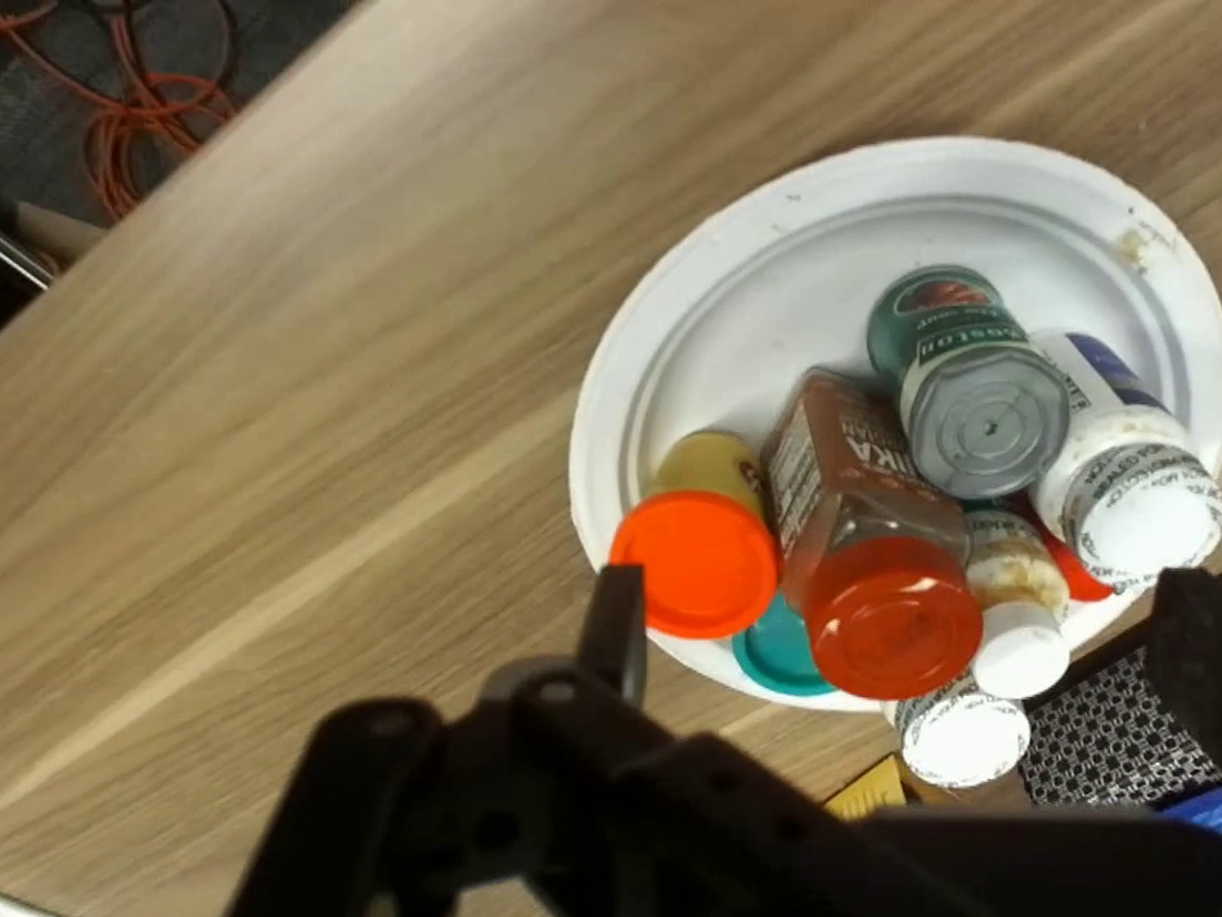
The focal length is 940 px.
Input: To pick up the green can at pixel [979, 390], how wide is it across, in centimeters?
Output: 3.8cm.
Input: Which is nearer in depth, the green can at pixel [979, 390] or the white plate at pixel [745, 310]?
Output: The green can.
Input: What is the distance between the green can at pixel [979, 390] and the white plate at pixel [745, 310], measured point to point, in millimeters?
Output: 86mm.
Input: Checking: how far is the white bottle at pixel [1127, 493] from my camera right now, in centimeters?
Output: 24.4cm.
